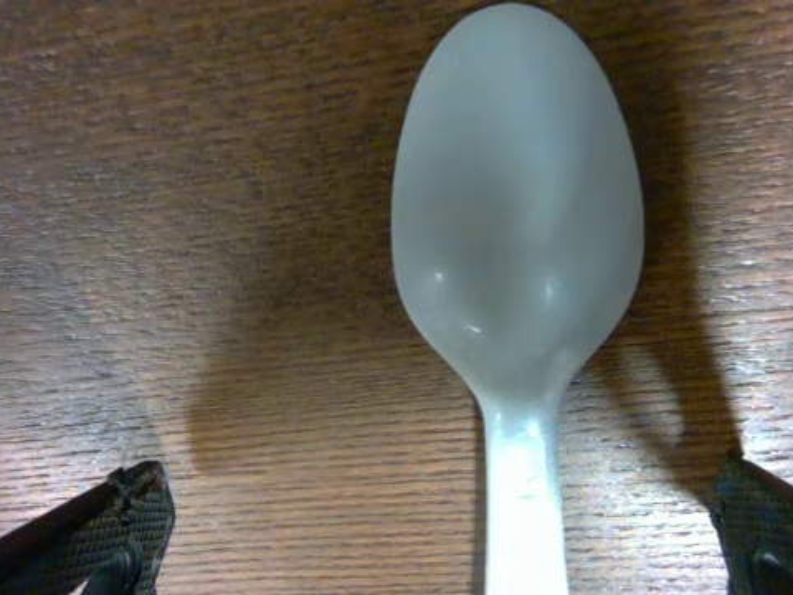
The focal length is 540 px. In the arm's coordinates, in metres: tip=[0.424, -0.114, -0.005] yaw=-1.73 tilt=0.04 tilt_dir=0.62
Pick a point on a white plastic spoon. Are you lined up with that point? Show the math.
White plastic spoon: pixel (517, 281)
Spot straight below the gripper: (429, 474)
Gap right in the image ~ 0.012 m
Gap up in the image ~ 0.043 m
Image right, in the arm's axes = (cos(yaw), sin(yaw)) = (cos(-1.73), sin(-1.73)) = (-0.159, -0.987)
Image up, in the arm's axes = (-sin(yaw), cos(yaw)) = (0.987, -0.159)
Move = gap right * image right + gap up * image up = 0.012 * (-0.159, -0.987) + 0.043 * (0.987, -0.159) = (0.041, -0.019) m
Goal = tip + move = (0.424, -0.114) + (0.041, -0.019) = (0.465, -0.133) m
Length of the move = sqrt(0.041**2 + (-0.019)**2) = 0.045 m
Lined up (within 0.02 m)? 0.045 >= 0.02, so no
